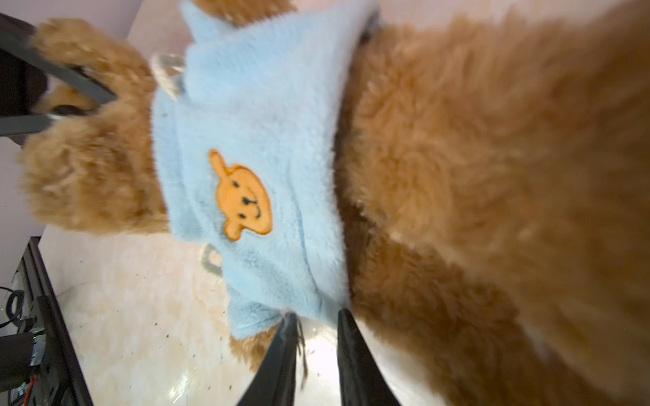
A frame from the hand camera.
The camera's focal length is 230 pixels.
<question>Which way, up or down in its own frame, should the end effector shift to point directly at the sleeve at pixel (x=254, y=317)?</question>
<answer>Down.</answer>
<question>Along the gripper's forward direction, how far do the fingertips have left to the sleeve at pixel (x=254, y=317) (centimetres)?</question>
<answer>2.0cm.</answer>
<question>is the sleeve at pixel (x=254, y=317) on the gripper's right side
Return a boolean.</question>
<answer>False</answer>
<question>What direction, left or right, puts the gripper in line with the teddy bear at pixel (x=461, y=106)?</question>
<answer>Right.</answer>
